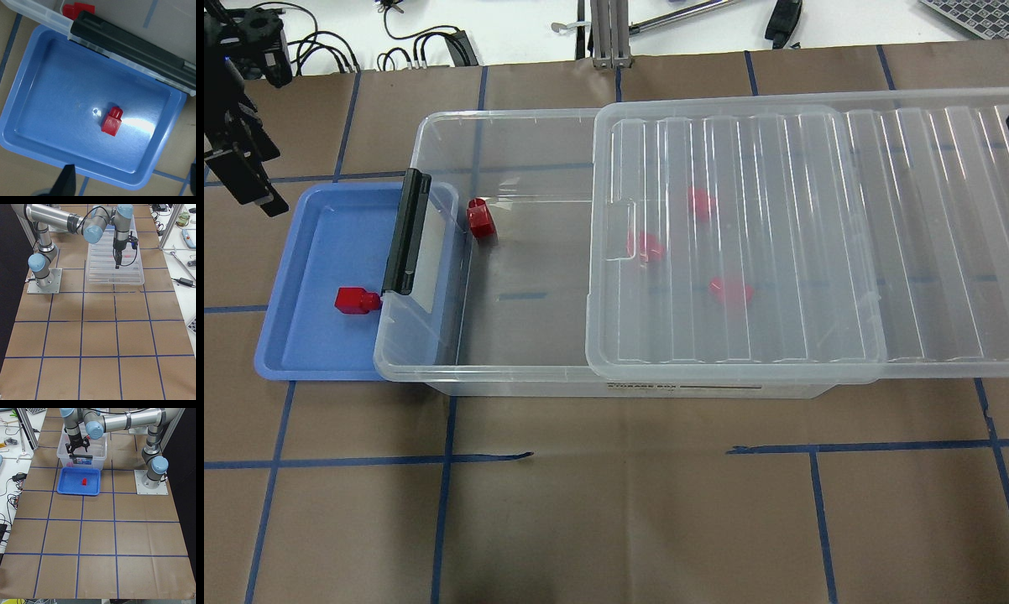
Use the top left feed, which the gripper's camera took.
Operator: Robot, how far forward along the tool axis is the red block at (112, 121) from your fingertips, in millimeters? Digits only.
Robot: 230
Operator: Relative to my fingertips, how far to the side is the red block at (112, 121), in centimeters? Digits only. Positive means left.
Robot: 2.6
